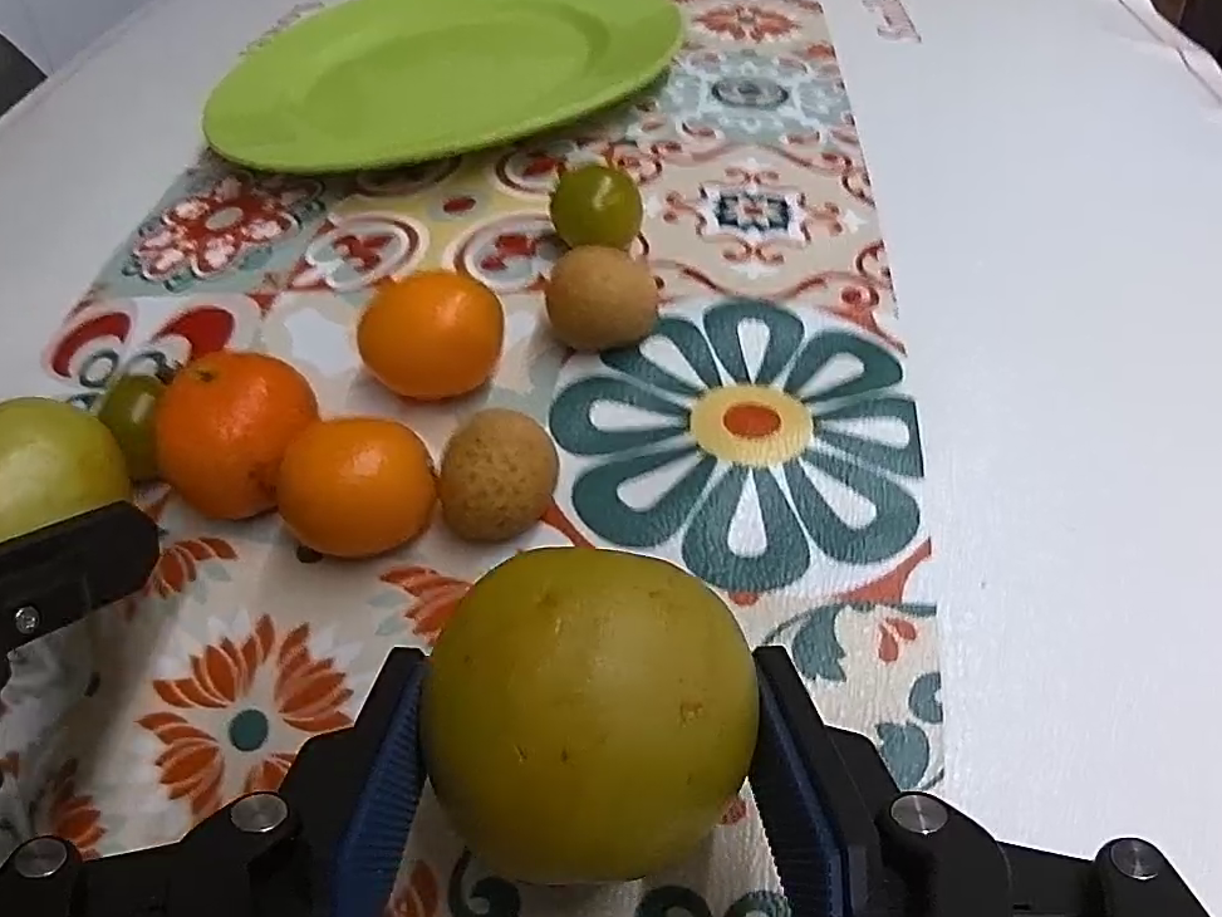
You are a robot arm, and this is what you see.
The green plate at (466, 59) is the target; the vertical direction the small brown fruit at (599, 292) needs to travel in the image is up.
Camera depth of the small brown fruit at (599, 292) relative to the green plate at (466, 59): closer.
